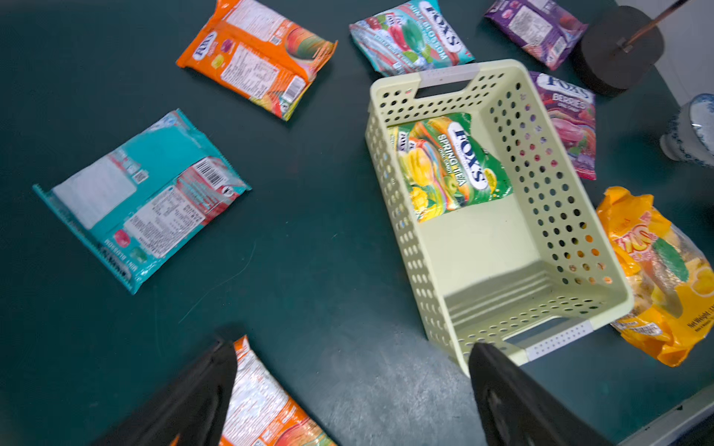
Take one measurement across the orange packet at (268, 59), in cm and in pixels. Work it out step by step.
Real span: about 16.6 cm
Opposite edges: (203, 26), (312, 82)
Apparent span = sqrt((312 - 203)^2 + (82 - 26)^2) = 123 px
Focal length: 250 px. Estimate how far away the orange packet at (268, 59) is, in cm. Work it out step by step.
Depth = focal length * real span / apparent span = 250 * 16.6 / 123 = 33.7 cm
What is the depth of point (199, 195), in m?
0.28
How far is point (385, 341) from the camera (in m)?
0.29
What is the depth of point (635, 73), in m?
0.42
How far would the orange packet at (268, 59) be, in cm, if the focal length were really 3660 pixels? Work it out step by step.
Depth = focal length * real span / apparent span = 3660 * 16.6 / 123 = 494.0 cm
